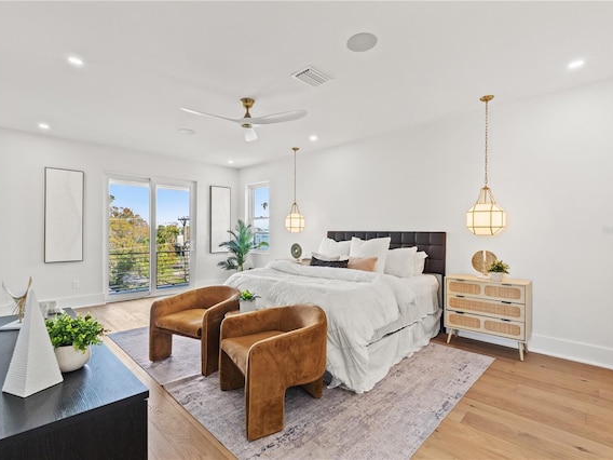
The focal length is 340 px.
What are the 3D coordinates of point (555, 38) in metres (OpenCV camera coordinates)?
(1.82, -1.40, 2.51)

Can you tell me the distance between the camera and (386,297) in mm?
3088

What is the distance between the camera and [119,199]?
5632 millimetres

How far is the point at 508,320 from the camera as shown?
341 centimetres

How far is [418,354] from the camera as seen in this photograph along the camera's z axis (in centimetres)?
342

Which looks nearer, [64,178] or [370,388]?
[370,388]

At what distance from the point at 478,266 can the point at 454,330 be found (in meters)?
0.81

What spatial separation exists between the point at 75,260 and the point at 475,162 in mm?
5811

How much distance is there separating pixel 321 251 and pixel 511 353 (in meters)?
2.67

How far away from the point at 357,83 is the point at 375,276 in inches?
73.7

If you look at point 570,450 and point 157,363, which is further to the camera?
point 157,363

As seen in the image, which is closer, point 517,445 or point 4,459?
point 4,459

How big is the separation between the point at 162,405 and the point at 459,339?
10.5 ft

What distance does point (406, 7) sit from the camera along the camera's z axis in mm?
2141

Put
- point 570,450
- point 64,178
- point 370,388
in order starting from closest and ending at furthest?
point 570,450, point 370,388, point 64,178

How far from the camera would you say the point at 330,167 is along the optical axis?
18.5 feet

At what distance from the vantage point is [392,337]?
312 centimetres

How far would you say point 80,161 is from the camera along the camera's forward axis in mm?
5132

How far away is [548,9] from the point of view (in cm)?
220

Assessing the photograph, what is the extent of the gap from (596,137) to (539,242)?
1.10m

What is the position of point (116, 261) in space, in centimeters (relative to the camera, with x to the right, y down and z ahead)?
(-324, 54, 560)

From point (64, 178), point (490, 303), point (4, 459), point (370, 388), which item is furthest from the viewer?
point (64, 178)

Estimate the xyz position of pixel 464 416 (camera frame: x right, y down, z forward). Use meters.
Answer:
(1.09, 1.28, 2.35)
